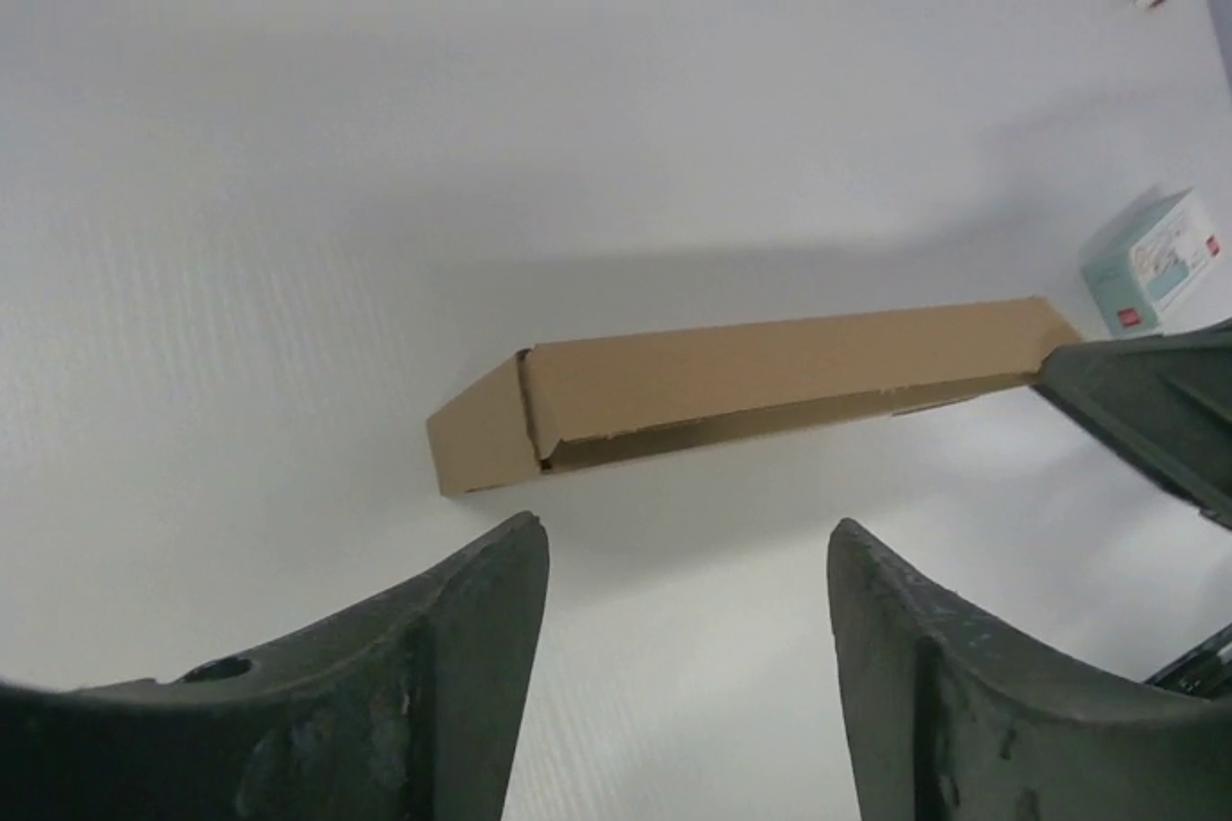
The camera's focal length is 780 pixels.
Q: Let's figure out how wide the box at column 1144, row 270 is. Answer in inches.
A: 2.4 in
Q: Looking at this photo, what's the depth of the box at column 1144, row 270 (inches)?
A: 19.2 in
